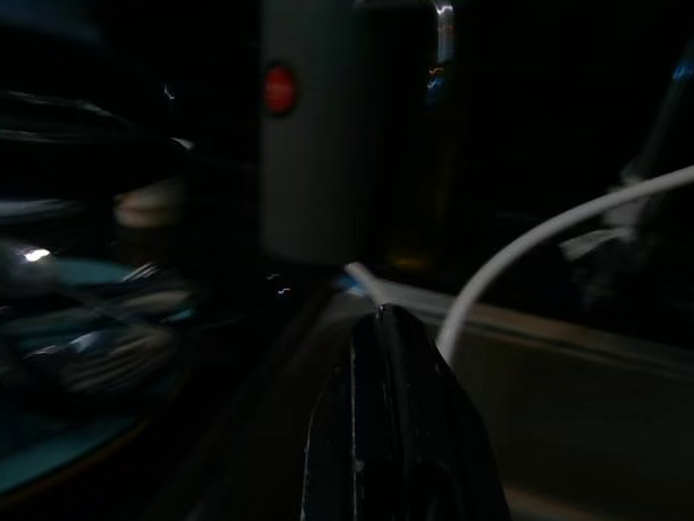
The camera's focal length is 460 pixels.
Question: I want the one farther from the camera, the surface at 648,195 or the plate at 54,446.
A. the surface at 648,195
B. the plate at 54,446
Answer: A. the surface at 648,195

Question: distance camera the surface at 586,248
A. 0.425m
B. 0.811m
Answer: A. 0.425m

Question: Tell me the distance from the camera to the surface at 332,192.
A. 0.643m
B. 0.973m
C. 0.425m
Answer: C. 0.425m

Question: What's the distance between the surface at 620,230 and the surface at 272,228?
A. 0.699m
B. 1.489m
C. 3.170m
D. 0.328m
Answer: D. 0.328m

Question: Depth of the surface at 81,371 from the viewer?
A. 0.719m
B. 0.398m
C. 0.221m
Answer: C. 0.221m

